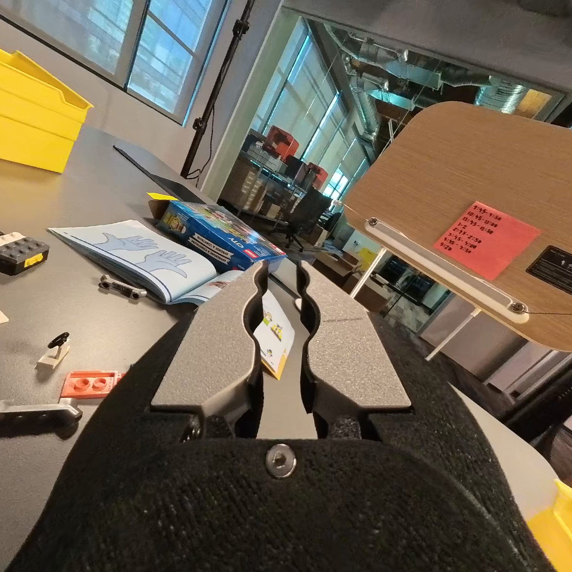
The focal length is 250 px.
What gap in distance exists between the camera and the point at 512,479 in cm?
31.1

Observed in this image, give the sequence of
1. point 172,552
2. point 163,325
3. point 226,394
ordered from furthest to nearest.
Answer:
point 163,325 → point 226,394 → point 172,552

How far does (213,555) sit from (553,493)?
0.521 m

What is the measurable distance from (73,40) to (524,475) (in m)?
3.555

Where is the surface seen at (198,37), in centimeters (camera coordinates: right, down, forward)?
(-96.8, -270.8, 273.1)

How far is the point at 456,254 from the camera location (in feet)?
1.064

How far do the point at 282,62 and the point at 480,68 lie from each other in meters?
2.714

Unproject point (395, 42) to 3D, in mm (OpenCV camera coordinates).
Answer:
(1026, -2297, 2385)

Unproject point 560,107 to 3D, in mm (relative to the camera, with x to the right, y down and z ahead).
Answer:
(2151, -1407, 2015)

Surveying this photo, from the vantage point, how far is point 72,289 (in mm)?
195

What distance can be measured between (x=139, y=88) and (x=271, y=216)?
246.3cm

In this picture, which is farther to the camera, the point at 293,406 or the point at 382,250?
the point at 382,250

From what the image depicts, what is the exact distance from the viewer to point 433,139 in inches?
14.82

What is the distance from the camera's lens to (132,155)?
0.646 metres

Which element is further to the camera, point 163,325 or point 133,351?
point 163,325

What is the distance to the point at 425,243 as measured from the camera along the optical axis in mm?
342

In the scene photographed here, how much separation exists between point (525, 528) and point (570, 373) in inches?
112.16

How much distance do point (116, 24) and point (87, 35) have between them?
0.275m

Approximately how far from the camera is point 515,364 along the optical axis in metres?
3.177

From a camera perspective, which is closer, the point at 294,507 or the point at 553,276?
the point at 294,507

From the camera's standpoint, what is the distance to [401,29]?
2.323 meters

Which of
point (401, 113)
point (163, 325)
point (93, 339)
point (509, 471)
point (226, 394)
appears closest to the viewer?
point (226, 394)

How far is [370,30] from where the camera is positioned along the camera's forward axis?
243.8cm
